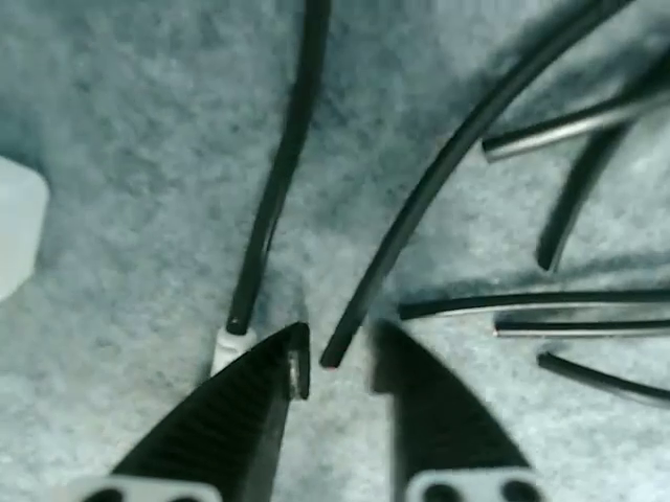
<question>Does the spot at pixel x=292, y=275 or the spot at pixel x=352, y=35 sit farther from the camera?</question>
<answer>the spot at pixel x=292, y=275</answer>
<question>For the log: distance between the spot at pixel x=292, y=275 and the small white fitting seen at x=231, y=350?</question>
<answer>approximately 2.4 cm</answer>
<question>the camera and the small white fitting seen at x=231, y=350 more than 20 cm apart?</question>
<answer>no</answer>
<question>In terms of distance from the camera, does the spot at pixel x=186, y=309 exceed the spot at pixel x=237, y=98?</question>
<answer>yes</answer>
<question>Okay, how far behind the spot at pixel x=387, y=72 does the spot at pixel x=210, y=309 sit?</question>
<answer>approximately 2.8 cm</answer>
